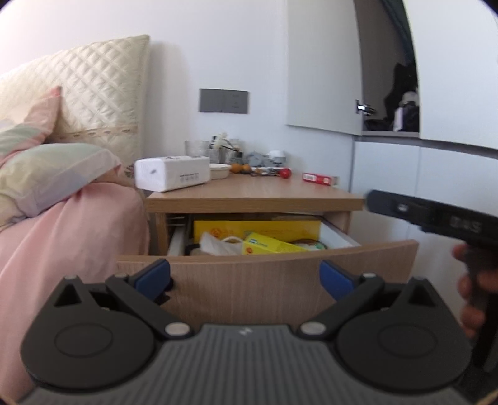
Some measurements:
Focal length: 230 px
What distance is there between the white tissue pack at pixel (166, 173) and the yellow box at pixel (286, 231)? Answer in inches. Roughly 10.2 in.
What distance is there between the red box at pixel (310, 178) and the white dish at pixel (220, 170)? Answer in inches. Roughly 9.0 in.
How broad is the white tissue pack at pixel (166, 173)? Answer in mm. I'd put it at 58 mm.
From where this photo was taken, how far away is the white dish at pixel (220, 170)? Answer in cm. Somewhere near 55.9 cm.
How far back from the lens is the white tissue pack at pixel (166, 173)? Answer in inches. Depth: 14.7 in.
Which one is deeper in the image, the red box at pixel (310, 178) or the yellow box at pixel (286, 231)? The red box sits farther back.
